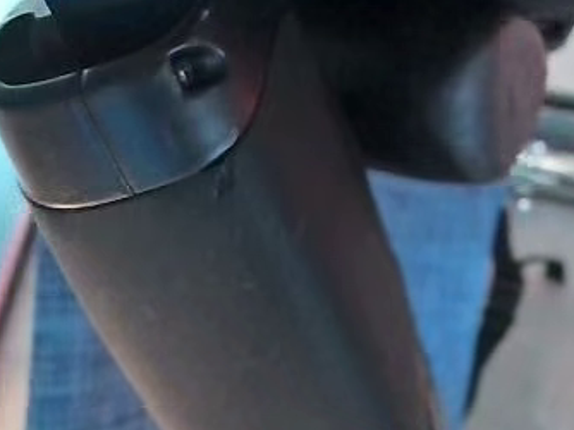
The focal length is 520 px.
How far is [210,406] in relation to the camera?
0.241ft

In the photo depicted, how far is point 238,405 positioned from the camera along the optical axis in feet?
0.238

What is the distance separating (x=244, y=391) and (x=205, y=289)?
16mm

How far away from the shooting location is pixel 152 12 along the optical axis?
57 mm

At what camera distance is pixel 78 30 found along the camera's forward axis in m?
0.059

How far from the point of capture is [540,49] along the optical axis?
0.268 ft

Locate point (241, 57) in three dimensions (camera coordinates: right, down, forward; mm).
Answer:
(-5, -17, 58)

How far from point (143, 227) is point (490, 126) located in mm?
54

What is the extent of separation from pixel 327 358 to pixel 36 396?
0.144 meters

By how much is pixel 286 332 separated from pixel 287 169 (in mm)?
20

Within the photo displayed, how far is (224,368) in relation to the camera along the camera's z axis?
0.230 ft

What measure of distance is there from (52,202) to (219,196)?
19 millimetres

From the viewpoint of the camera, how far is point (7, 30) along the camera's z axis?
0.063m

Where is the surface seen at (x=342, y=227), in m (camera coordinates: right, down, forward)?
(0.007, 0.002, 0.066)

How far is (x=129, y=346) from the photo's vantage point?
7.3cm

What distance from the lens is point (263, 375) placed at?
0.070m

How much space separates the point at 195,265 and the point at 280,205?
0.040 ft

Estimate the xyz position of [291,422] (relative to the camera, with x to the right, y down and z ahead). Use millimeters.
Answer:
(1, 27, 72)
